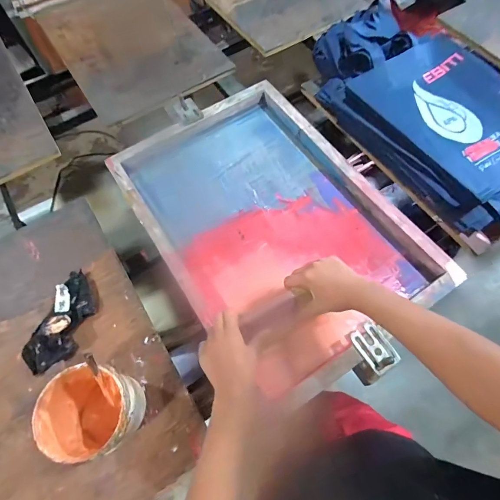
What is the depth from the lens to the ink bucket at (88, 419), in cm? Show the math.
Edge pixels: (32, 413), (145, 413)
Real size parallel to the image plane ≈ 17.4 cm
Size in the image = 145 − 32 = 113 px
Focal length ≈ 320 px
Distance = focal length × real size / size in the image = 320 × 17.4 / 113 = 49.3 cm
